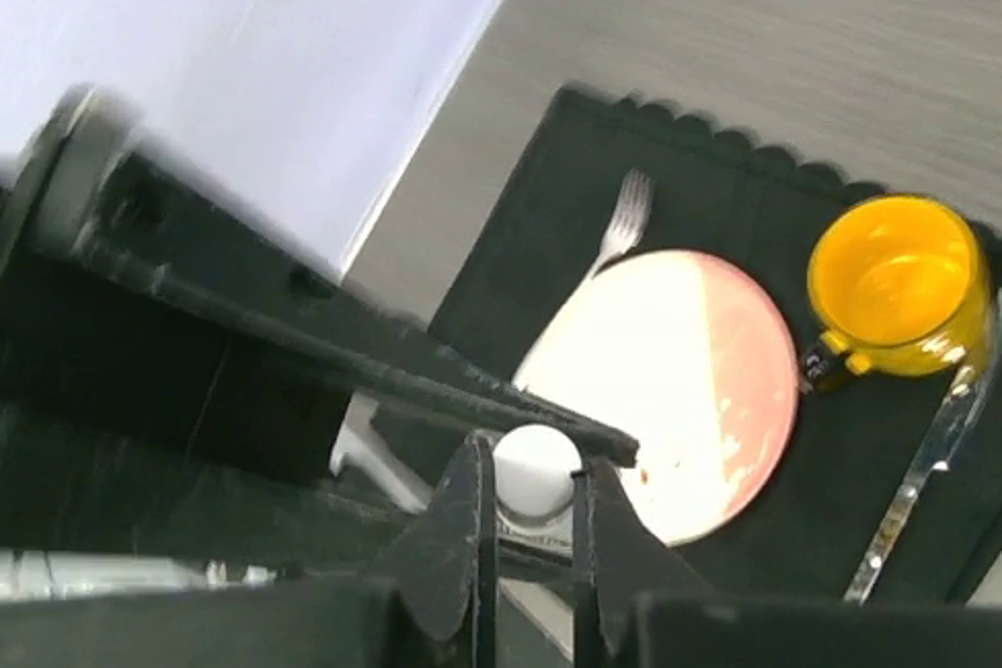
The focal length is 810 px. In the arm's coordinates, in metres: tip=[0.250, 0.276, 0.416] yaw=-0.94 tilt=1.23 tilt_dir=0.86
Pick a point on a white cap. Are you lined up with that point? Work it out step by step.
White cap: pixel (538, 461)
Going straight down, the gripper lands at: (913, 564)
Gap right in the image ≈ 0.004 m
Gap up in the image ≈ -0.001 m
Image right, in the arm's axes = (cos(yaw), sin(yaw)) = (cos(-0.94), sin(-0.94)) = (0.590, -0.808)
Image up, in the arm's axes = (-sin(yaw), cos(yaw)) = (0.808, 0.590)
Move = gap right × image right + gap up × image up = 0.004 × (0.590, -0.808) + (-0.001) × (0.808, 0.590) = (0.002, -0.004) m
Goal = tip + move = (0.250, 0.276) + (0.002, -0.004) = (0.252, 0.272) m
Length of the move = √(0.002² + (-0.004)²) = 0.004 m
Lined up (within 0.02 m)? 0.004 < 0.02, so yes
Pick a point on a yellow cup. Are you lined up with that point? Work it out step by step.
Yellow cup: pixel (898, 268)
Going straight down, the gripper lands at: (913, 564)
Gap right in the image ≈ 0.012 m
Gap up in the image ≈ 0.179 m
Image right, in the arm's axes = (cos(yaw), sin(yaw)) = (cos(-0.94), sin(-0.94)) = (0.590, -0.808)
Image up, in the arm's axes = (-sin(yaw), cos(yaw)) = (0.808, 0.590)
Move = gap right × image right + gap up × image up = 0.012 × (0.590, -0.808) + 0.179 × (0.808, 0.590) = (0.152, 0.096) m
Goal = tip + move = (0.250, 0.276) + (0.152, 0.096) = (0.402, 0.372) m
Length of the move = √(0.152² + 0.096²) = 0.180 m
Lined up (within 0.02 m)? 0.180 ≥ 0.02, so no
